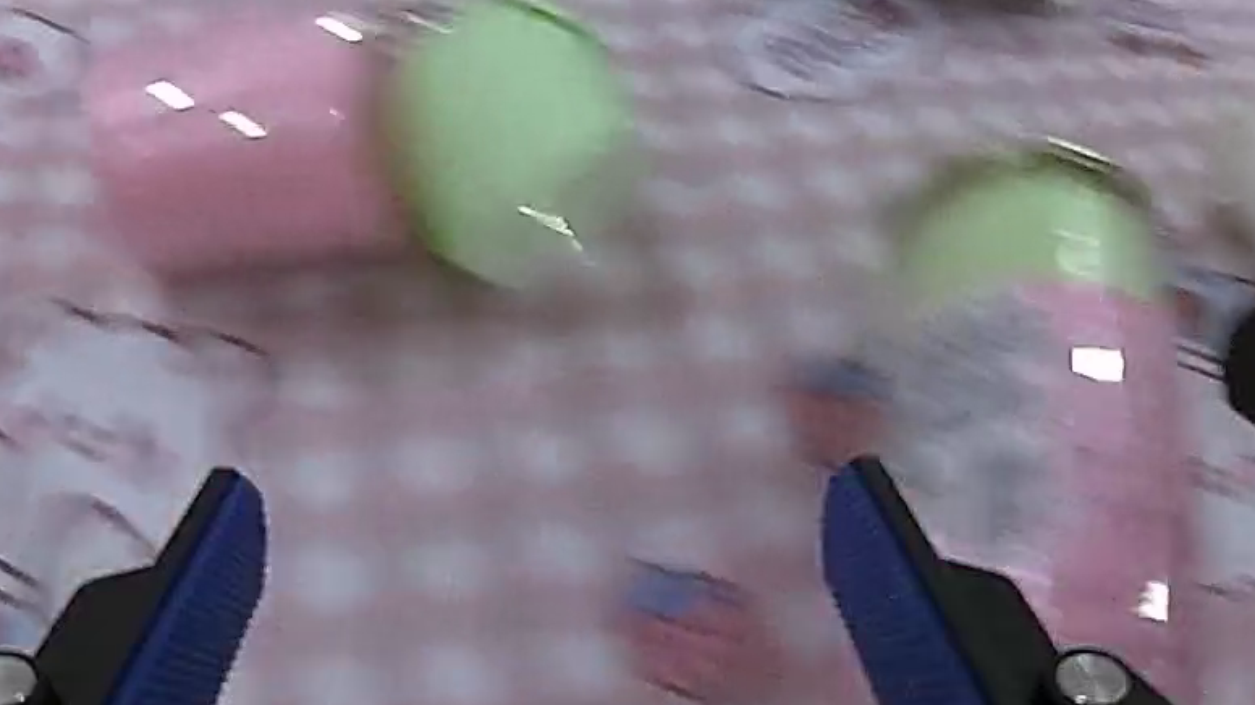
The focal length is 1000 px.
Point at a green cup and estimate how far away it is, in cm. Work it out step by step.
Location: (508, 110)
Endpoints: (451, 20), (570, 259)
Span in the image = √((570 - 451)² + (259 - 20)²) = 267 px
Real span ≈ 6.2 cm
Distance = focal length · real span / span in the image = 1000 · 6.2 / 267 = 23.2 cm
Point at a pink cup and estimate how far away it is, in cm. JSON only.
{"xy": [228, 139], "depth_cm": 20.6}
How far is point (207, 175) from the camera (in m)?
0.21
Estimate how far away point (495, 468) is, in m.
0.21
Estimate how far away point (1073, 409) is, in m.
0.15
